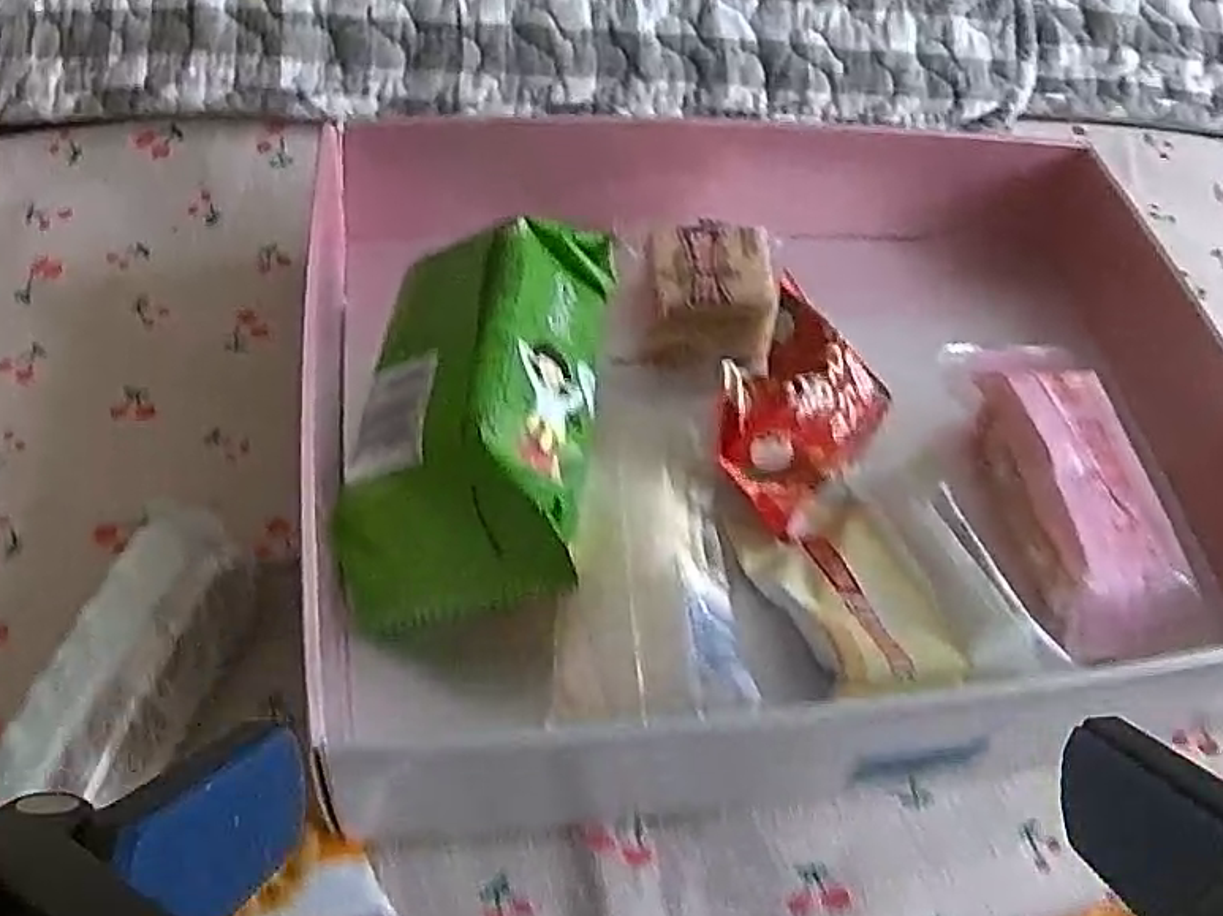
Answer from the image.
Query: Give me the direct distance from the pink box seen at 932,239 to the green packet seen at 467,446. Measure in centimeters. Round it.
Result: 21 cm
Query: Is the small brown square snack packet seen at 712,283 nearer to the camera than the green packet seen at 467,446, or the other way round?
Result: the green packet
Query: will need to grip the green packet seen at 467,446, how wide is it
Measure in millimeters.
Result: 52 mm
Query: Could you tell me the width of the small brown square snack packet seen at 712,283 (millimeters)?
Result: 35 mm
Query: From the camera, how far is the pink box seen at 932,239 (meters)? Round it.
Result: 0.39 m
